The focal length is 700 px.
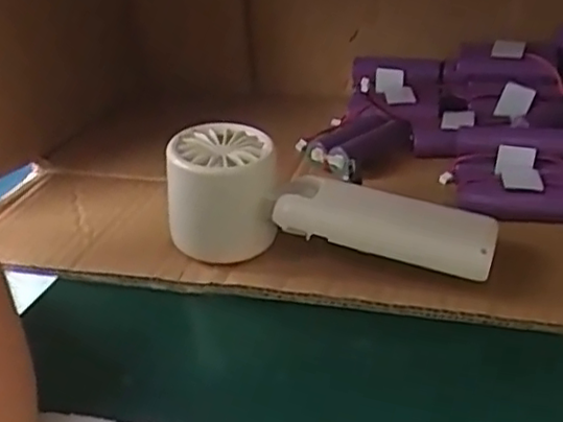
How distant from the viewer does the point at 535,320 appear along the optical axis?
0.309m

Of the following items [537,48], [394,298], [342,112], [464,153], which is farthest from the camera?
[342,112]

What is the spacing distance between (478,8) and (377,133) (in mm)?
286

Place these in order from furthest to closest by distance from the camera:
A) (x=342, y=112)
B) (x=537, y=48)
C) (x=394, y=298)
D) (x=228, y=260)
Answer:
(x=342, y=112) > (x=537, y=48) > (x=228, y=260) > (x=394, y=298)

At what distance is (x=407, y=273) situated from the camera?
324 millimetres

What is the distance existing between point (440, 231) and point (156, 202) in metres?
0.185

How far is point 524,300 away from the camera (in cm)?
31.9

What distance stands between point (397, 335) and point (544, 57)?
0.782 ft

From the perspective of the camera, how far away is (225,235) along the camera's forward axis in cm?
35.3

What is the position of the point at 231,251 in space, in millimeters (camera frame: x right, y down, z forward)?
(-25, 21, 356)

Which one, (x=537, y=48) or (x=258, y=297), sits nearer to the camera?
(x=258, y=297)

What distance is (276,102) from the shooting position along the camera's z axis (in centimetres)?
58.0

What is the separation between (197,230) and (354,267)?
8.1 cm

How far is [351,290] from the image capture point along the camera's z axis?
33.1 centimetres

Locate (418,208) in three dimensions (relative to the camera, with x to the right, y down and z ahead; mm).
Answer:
(66, -1, 334)

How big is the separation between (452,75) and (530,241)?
0.181 meters

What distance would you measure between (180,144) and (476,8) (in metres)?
0.437

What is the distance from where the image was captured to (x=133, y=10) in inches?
21.13

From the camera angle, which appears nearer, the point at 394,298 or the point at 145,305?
the point at 394,298

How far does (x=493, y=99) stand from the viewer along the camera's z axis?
496 mm

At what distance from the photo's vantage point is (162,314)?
1.198 ft

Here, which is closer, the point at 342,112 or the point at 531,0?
the point at 342,112

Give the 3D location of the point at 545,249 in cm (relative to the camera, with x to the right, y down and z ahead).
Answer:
(13.6, 2.0, 35.2)
